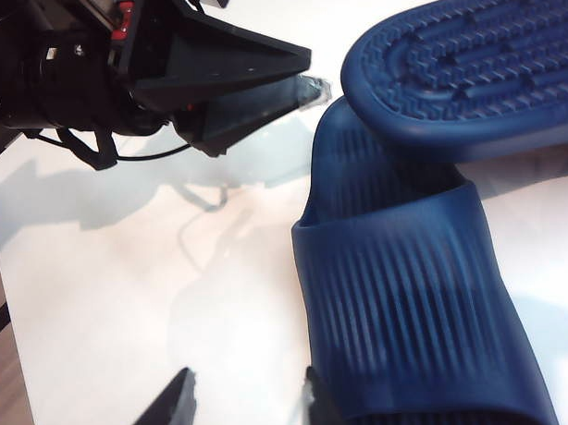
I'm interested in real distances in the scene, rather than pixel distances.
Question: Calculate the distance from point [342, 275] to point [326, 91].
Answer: 0.102m

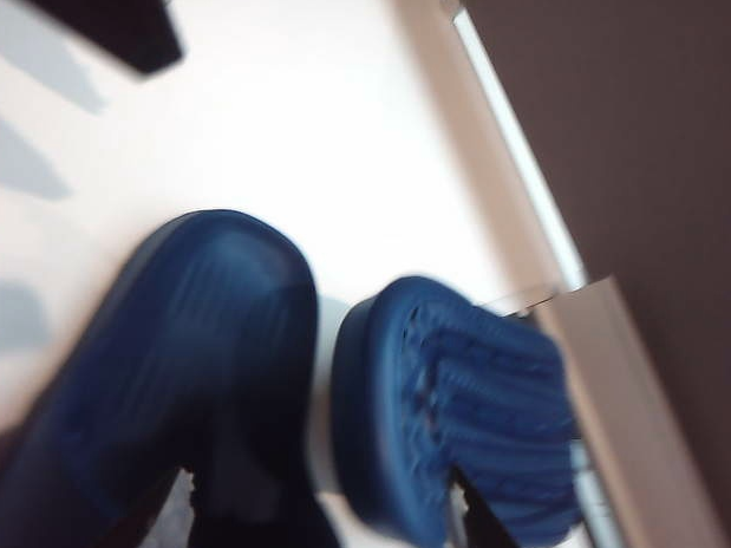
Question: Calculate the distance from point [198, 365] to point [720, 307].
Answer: 0.401m

